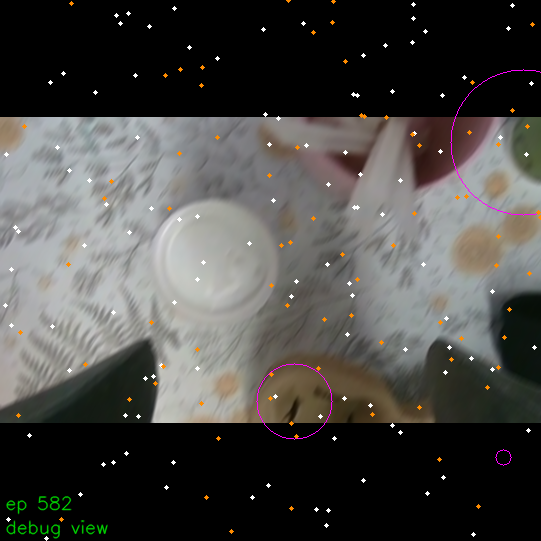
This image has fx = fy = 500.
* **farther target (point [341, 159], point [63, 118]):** Point [63, 118].
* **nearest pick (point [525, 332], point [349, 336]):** Point [525, 332].
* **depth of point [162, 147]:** 40.9 centimeters.
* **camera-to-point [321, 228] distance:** 40.9 centimeters.
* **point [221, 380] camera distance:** 42.6 centimeters.
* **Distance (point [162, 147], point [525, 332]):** 31.2 centimeters.
